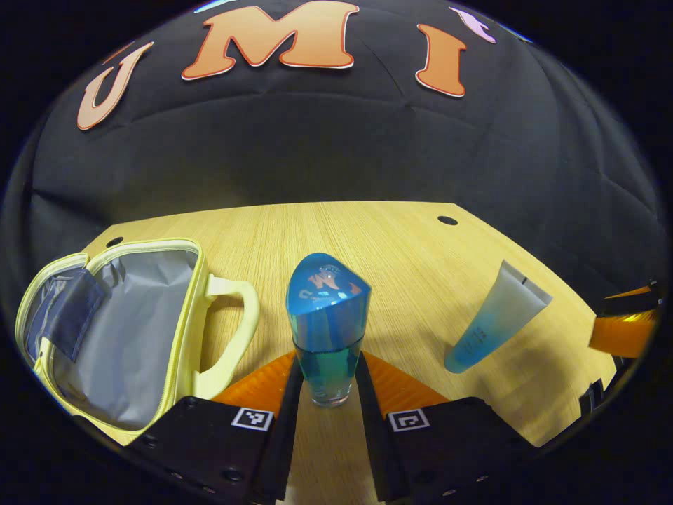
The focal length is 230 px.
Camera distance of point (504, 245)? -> 423 millimeters
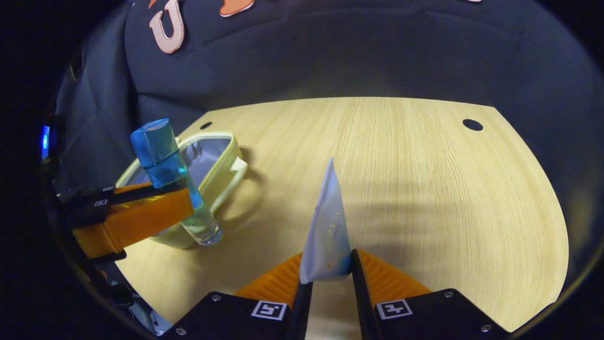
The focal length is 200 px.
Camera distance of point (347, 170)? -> 327 millimeters
